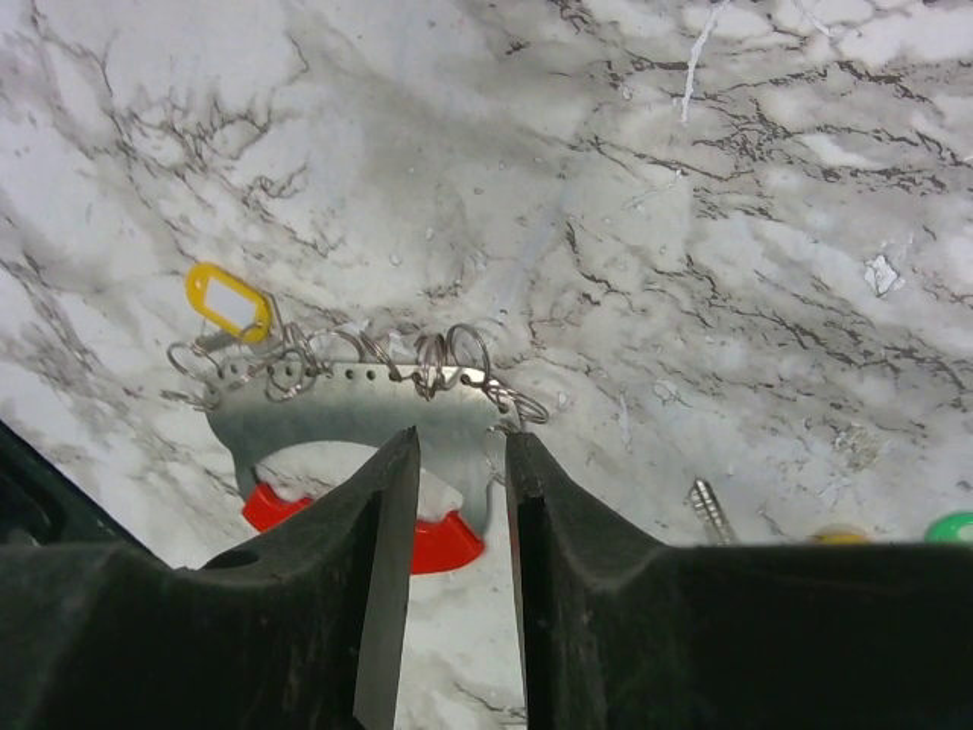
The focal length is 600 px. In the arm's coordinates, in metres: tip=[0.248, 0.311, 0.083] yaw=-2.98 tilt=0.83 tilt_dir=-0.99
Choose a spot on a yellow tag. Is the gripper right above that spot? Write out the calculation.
Yellow tag: pixel (230, 298)
Spot straight below the gripper: (543, 394)
Gap right in the image ≈ -0.140 m
Gap up in the image ≈ 0.032 m
Image right, in the arm's axes = (cos(yaw), sin(yaw)) = (cos(-2.98), sin(-2.98)) = (-0.987, -0.161)
Image up, in the arm's axes = (-sin(yaw), cos(yaw)) = (0.161, -0.987)
Move = gap right × image right + gap up × image up = -0.140 × (-0.987, -0.161) + 0.032 × (0.161, -0.987) = (0.143, -0.009) m
Target = tip + move = (0.248, 0.311) + (0.143, -0.009) = (0.391, 0.302) m
Distance to move = √(0.143² + (-0.009)²) = 0.143 m
Lined up (within 0.02 m)? 0.143 ≥ 0.02, so no
